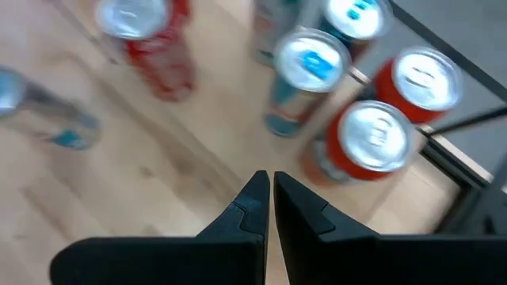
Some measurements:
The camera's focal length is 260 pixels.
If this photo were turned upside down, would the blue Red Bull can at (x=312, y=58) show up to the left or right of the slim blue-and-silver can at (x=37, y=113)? left
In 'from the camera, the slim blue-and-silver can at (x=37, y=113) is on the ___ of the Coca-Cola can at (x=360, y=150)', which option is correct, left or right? left
